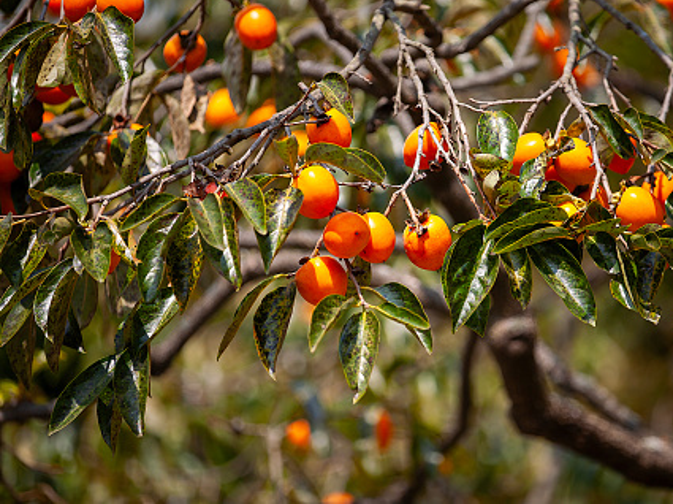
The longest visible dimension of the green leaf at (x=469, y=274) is 0.102 meters.
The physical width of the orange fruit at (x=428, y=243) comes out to 0.052 meters.
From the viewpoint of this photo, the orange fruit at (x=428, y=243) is 1.115 meters away.
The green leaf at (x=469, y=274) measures 0.050 meters across.
